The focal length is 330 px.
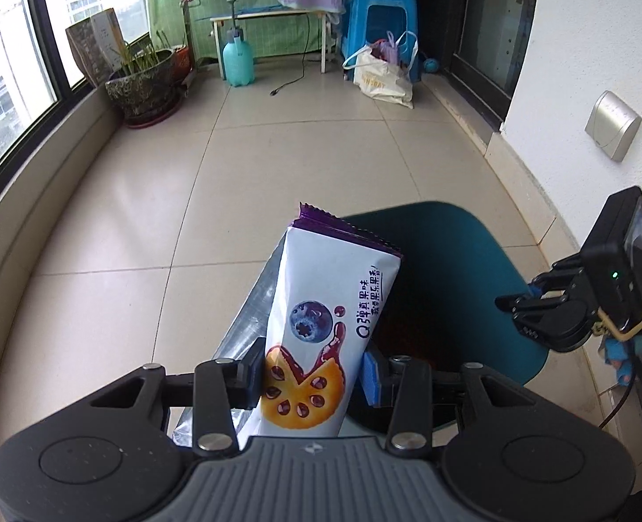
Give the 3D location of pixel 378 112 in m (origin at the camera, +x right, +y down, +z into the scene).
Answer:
(0.204, -0.523, 1.071)

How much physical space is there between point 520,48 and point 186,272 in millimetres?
1505

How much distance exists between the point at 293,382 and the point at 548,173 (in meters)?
0.81

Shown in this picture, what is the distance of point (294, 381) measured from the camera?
11.9 cm

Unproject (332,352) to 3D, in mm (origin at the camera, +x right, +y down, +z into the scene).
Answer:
(4, 35, 121)

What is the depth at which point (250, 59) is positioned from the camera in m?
1.18

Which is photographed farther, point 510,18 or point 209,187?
point 510,18

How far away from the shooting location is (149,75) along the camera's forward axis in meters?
0.93

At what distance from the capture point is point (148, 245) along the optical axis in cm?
69.6

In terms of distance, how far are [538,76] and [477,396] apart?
2.868ft

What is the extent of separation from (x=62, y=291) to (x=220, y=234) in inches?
17.10

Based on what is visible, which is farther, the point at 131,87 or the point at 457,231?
the point at 131,87

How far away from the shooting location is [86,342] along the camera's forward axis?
53.6 centimetres

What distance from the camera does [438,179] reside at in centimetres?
84.1

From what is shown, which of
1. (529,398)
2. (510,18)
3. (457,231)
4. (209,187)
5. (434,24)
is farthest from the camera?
(434,24)

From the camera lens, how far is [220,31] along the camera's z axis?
3.829 ft

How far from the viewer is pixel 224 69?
3.966 feet

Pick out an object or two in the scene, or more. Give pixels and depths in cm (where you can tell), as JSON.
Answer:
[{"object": "turquoise spray bottle", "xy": [237, 59], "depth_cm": 114.1}, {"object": "potted plant", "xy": [144, 81], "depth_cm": 93.6}, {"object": "tiled floor", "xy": [272, 157], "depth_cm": 89.9}, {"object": "teal trash bin", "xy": [470, 254], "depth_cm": 36.3}, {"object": "blue stool", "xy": [382, 20], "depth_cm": 110.0}, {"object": "silver foil wrapper", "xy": [250, 320]}]
